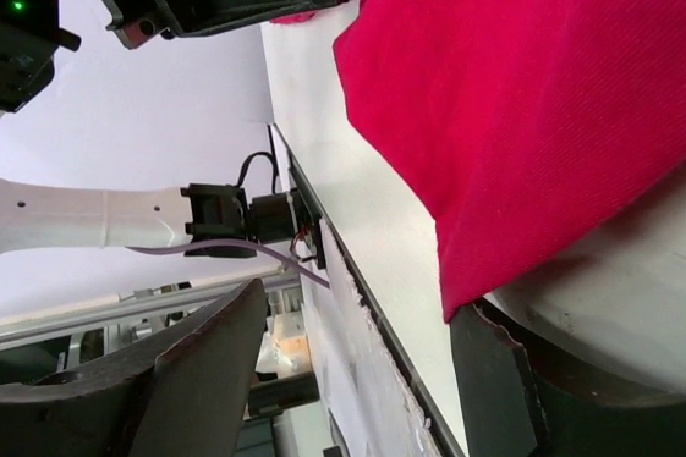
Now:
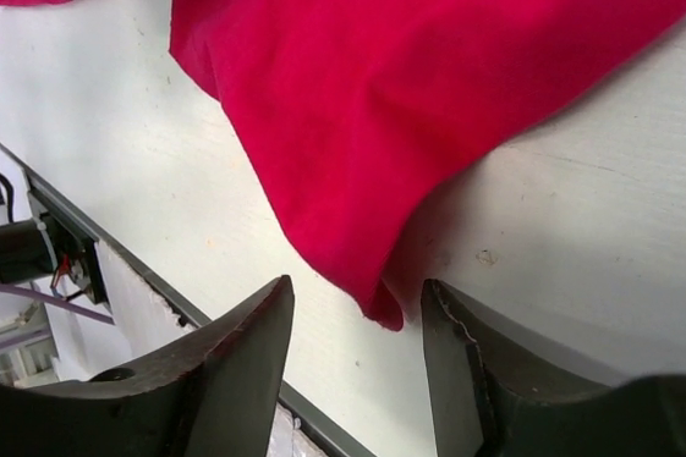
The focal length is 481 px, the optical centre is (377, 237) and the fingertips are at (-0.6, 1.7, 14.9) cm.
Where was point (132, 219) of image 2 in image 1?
[338, 205]
